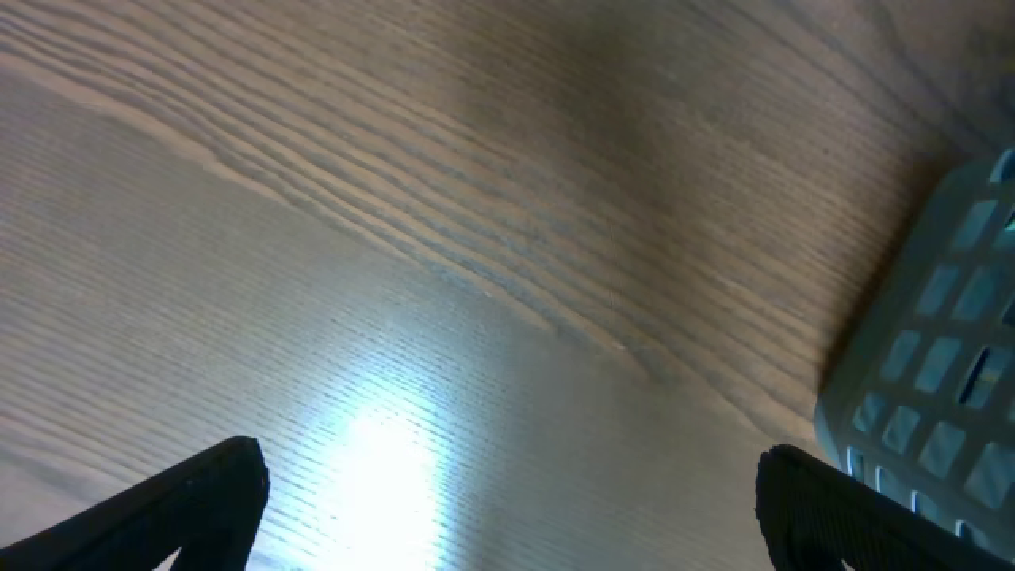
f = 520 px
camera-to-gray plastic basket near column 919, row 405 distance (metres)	0.228
